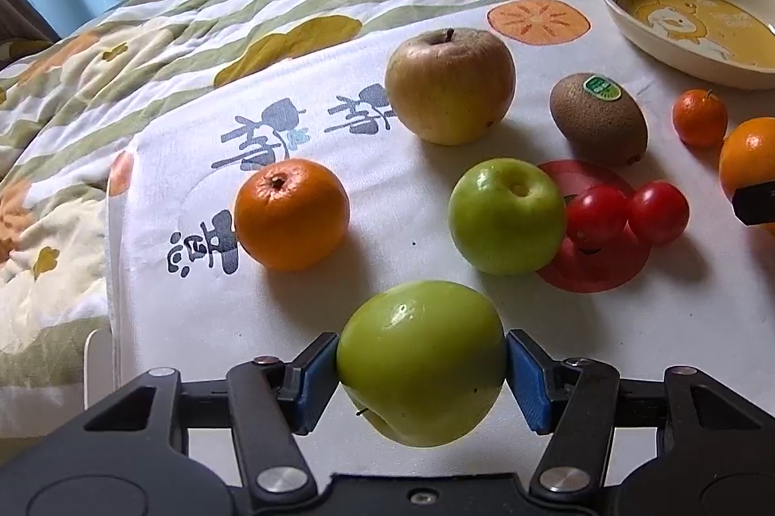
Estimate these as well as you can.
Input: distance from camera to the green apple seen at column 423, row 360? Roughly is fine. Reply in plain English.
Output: In camera coordinates, the green apple seen at column 423, row 360 has a depth of 12 cm.
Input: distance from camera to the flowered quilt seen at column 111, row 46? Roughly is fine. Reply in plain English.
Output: In camera coordinates, the flowered quilt has a depth of 82 cm.
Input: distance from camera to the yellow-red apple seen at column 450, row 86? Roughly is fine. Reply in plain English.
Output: In camera coordinates, the yellow-red apple seen at column 450, row 86 has a depth of 24 cm.
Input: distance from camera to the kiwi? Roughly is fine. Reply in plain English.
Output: In camera coordinates, the kiwi has a depth of 24 cm.
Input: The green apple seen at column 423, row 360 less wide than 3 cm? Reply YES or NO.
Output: NO
